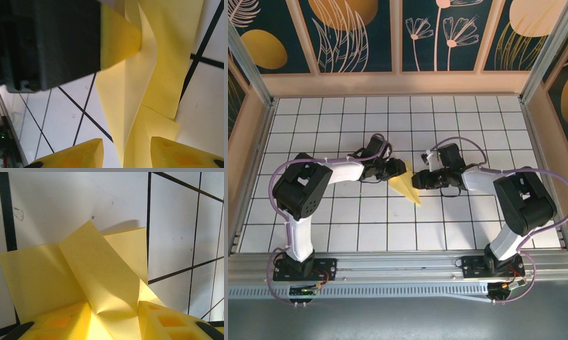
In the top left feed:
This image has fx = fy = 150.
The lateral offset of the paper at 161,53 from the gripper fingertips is 2.8 cm right.
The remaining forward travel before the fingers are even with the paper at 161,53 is 5.2 cm.
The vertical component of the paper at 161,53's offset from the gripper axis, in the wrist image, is 4.4 cm up.
